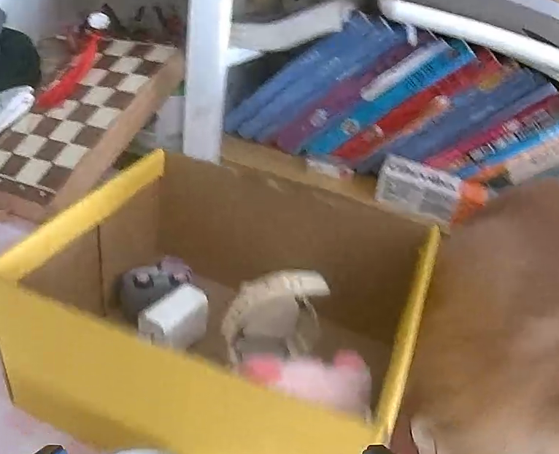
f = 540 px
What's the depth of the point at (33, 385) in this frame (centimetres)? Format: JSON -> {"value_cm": 30.9}
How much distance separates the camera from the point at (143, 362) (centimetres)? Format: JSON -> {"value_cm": 25.6}
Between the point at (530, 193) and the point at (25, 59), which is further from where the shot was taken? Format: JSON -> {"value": "point at (25, 59)"}
